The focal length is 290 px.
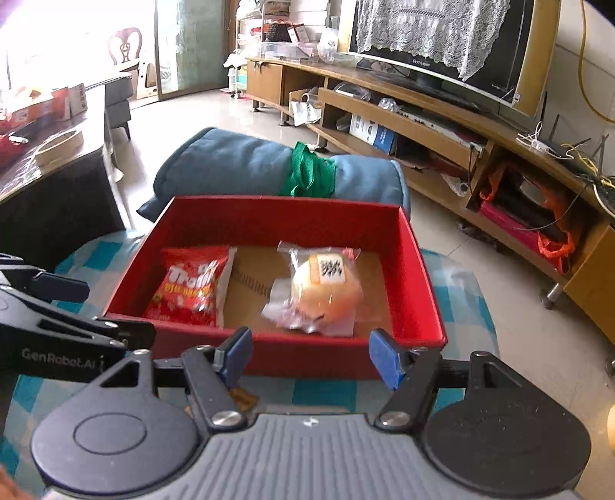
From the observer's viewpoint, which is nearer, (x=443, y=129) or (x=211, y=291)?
(x=211, y=291)

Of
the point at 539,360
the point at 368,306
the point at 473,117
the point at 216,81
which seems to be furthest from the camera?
the point at 216,81

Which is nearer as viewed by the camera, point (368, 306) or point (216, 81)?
point (368, 306)

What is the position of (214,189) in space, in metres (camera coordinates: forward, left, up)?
(0.339, 0.121, 0.100)

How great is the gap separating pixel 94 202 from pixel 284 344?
0.366 meters

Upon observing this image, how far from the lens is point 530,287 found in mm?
732

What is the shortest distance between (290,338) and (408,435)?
14.7 cm

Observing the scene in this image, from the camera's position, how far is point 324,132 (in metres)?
1.097

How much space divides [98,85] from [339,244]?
155.9 centimetres

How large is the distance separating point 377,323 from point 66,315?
267 millimetres

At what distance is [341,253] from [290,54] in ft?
4.478

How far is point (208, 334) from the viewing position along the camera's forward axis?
0.638 ft

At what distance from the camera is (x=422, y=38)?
73.7 centimetres

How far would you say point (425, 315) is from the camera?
9.34 inches

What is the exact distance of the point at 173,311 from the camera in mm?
238

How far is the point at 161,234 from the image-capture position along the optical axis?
290mm

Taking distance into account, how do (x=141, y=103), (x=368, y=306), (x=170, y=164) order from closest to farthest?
(x=368, y=306) → (x=170, y=164) → (x=141, y=103)

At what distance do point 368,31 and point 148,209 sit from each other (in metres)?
1.139

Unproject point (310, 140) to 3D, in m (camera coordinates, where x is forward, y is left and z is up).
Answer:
(1.288, -0.002, 0.613)

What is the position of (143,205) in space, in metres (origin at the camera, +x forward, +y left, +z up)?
(0.343, 0.231, 0.086)

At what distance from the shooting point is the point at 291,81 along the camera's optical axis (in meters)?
1.272

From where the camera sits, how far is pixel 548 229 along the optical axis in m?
0.598

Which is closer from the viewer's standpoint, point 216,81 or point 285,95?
point 285,95
